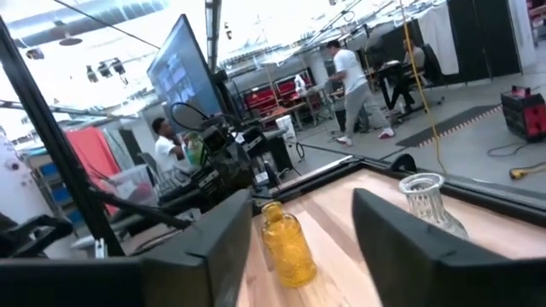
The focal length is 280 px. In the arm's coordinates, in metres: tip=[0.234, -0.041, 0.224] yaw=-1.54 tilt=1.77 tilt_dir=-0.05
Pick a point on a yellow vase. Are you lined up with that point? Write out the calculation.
Yellow vase: pixel (285, 242)
Where the gripper would land if it went straight down: below the picture
Error right in the picture ~ -0.052 m
Error up in the picture ~ 0.284 m
Picture right, in the arm's axes = (cos(yaw), sin(yaw)) = (cos(-1.54), sin(-1.54)) = (0.031, -1.000)
Picture up, in the arm's axes = (-sin(yaw), cos(yaw)) = (1.000, 0.031)
Move = error right * picture right + error up * picture up = -0.052 * (0.031, -1.000) + 0.284 * (1.000, 0.031) = (0.282, 0.061) m
New position = tip + move = (0.234, -0.041) + (0.282, 0.061) = (0.516, 0.020) m
Length of the move = sqrt(0.282**2 + 0.061**2) = 0.289 m
Lined up (within 0.02 m)? 0.289 >= 0.02, so no
